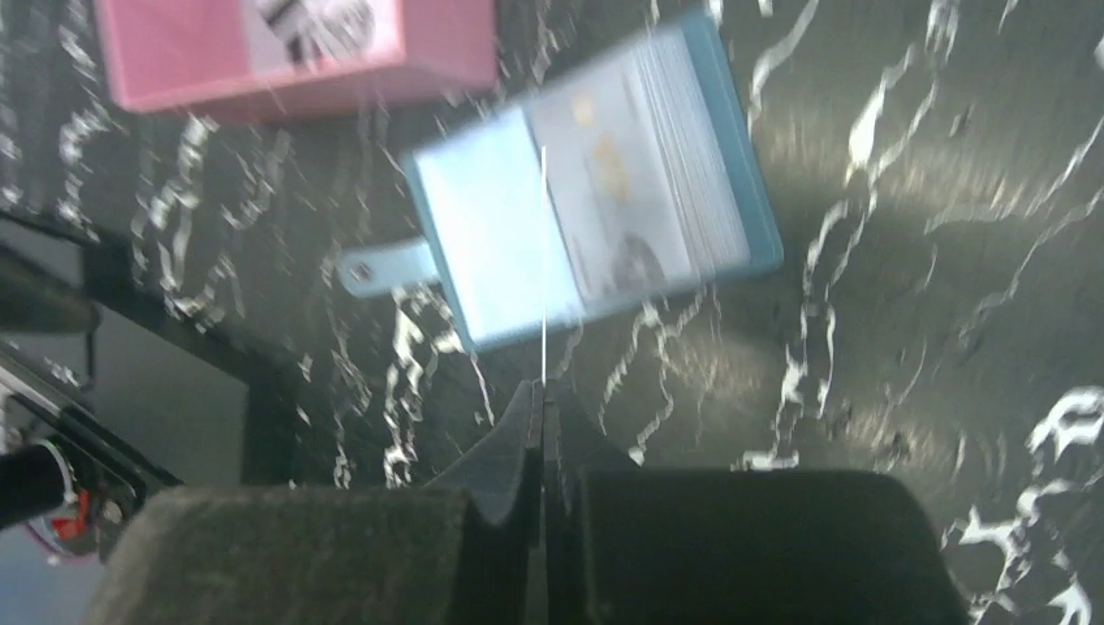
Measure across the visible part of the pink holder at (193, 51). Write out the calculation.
Actual span: about 18.4 cm
Edge pixels: (106, 61), (496, 61)
Apparent span = 496 - 106 = 390 px
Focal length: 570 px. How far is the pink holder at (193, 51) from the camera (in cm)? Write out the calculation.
Distance from the camera = focal length * actual span / apparent span = 570 * 18.4 / 390 = 26.9 cm
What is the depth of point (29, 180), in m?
0.449
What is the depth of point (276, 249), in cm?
34.6
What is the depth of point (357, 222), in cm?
31.5
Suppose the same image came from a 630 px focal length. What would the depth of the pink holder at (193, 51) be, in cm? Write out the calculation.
Distance from the camera = focal length * actual span / apparent span = 630 * 18.4 / 390 = 29.7 cm
